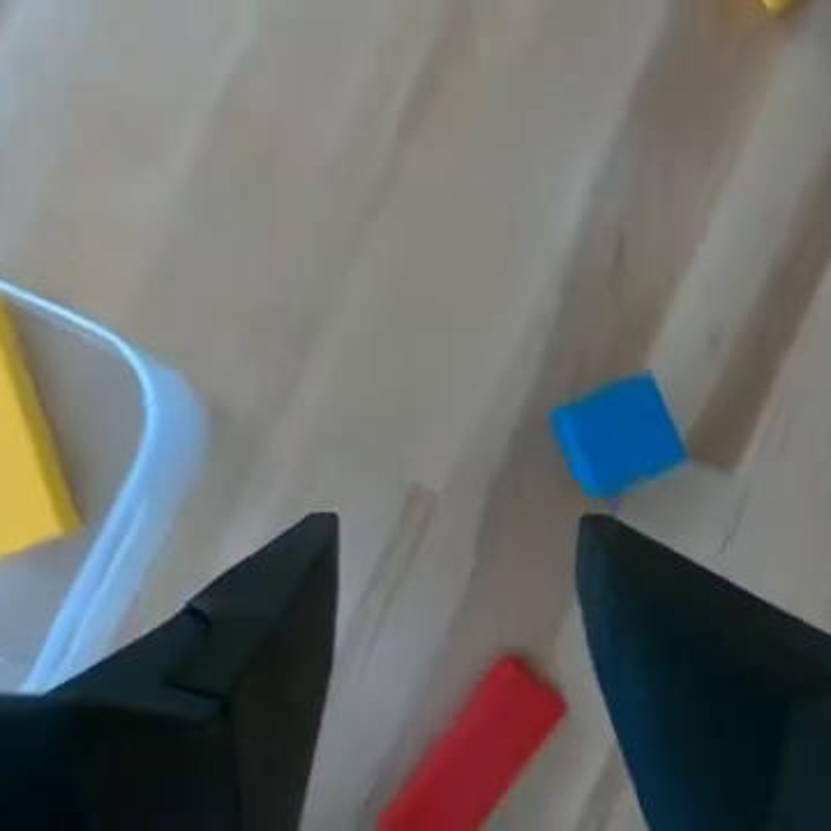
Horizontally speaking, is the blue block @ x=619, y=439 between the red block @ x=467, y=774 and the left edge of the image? no
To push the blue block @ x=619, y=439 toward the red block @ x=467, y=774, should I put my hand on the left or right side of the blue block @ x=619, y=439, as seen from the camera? right
